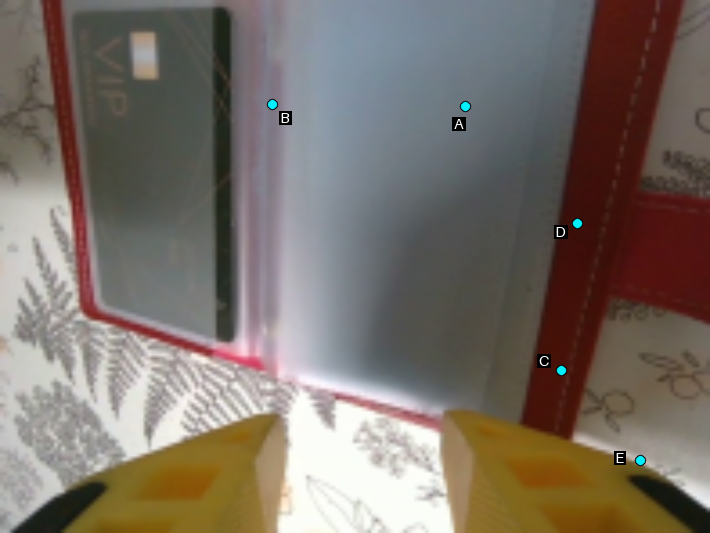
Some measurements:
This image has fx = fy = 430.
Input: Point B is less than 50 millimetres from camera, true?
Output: No
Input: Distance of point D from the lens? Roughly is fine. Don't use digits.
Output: Eighty-five millimetres
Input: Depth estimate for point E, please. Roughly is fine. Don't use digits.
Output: Ninety-three millimetres
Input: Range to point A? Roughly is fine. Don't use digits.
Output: Eighty-eight millimetres
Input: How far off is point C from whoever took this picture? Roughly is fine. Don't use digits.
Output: Ninety-three millimetres
